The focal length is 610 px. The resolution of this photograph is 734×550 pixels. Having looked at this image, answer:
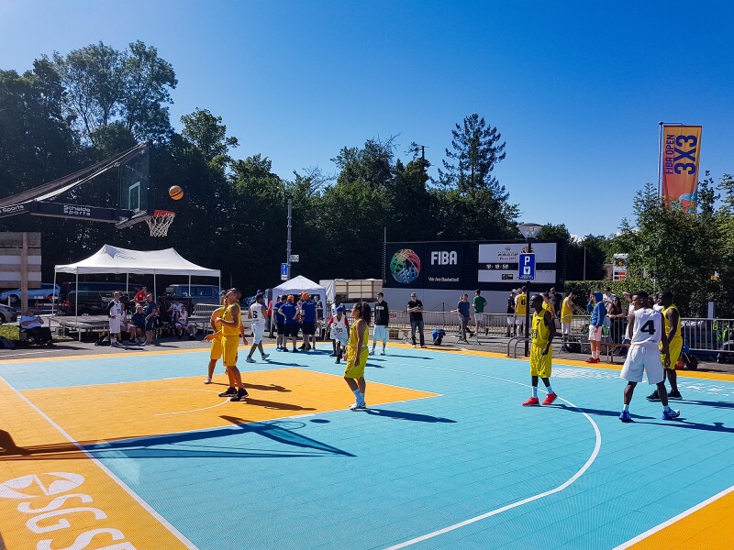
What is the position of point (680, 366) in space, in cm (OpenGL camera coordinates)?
(837, -244, -1627)

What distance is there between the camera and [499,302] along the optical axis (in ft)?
98.9

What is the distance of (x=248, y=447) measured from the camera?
308 inches

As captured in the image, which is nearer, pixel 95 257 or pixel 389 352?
pixel 389 352

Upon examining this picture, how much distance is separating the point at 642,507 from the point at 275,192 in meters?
51.0

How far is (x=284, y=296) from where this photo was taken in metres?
20.9

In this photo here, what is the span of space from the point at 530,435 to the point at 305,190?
183ft

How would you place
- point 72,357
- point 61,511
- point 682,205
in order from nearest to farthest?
point 61,511
point 72,357
point 682,205

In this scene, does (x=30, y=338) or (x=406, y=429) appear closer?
(x=406, y=429)

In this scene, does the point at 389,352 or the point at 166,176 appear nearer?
the point at 389,352

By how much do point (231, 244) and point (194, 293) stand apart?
14.2 meters

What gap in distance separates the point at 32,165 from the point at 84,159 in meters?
3.43

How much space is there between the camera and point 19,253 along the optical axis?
1731 centimetres

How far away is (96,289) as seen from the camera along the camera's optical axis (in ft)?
116

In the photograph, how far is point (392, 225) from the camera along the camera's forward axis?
58.9 meters

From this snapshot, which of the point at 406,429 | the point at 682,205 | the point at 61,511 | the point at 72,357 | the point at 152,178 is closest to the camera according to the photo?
the point at 61,511

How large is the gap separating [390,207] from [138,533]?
55.1m

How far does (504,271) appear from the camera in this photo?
29.9m

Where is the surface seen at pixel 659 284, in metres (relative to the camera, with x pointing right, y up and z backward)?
(9.87, -0.33, -20.56)

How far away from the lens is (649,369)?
380 inches

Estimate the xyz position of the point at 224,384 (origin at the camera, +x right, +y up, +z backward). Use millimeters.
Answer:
(-2974, -2286, -12688)

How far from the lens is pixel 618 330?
1856 centimetres

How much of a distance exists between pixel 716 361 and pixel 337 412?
1283 centimetres
